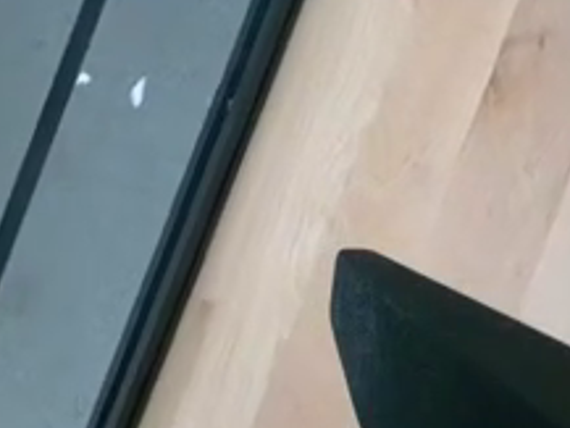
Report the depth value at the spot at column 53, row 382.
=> Looks like 168.7 cm.
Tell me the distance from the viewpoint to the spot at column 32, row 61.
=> 188.9 cm.
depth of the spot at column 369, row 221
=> The camera is 43.4 cm from the spot at column 369, row 221.
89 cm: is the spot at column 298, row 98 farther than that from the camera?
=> no
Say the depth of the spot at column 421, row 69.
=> Close to 43.3 cm.
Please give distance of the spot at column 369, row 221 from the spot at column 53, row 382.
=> The distance is about 139.2 cm.
